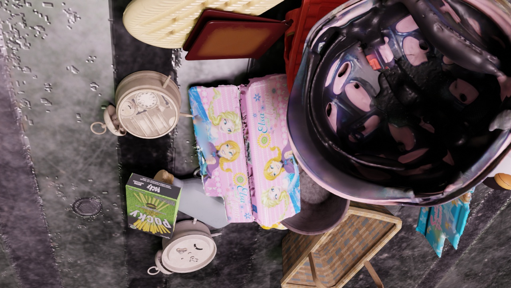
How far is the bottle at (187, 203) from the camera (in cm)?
64.7
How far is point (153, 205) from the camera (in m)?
0.608
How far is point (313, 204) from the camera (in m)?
0.616
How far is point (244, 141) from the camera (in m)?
0.524
